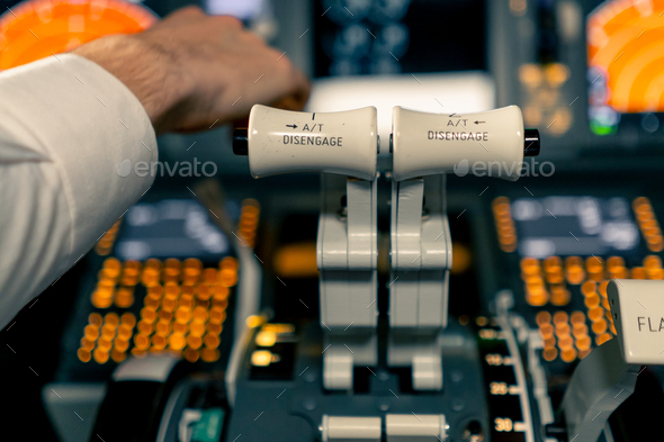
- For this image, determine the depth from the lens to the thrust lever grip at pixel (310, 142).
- 37.3 centimetres
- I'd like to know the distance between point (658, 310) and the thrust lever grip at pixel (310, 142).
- 19.0 centimetres
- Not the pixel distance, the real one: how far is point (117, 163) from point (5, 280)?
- 8.4 centimetres
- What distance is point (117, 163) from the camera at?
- 39.1 centimetres
